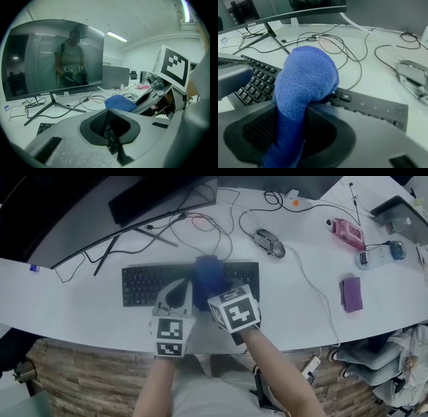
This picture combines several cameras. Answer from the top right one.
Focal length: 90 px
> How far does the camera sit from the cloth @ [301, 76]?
0.100 m
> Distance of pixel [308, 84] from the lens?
0.101 m
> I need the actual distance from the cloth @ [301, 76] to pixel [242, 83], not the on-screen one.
0.067 m
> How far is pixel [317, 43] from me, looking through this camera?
0.286 m
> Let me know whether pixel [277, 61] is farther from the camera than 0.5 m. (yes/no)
no
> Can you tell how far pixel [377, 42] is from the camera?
0.270 m
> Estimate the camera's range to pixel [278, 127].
0.104 m
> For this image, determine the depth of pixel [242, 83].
0.078 m
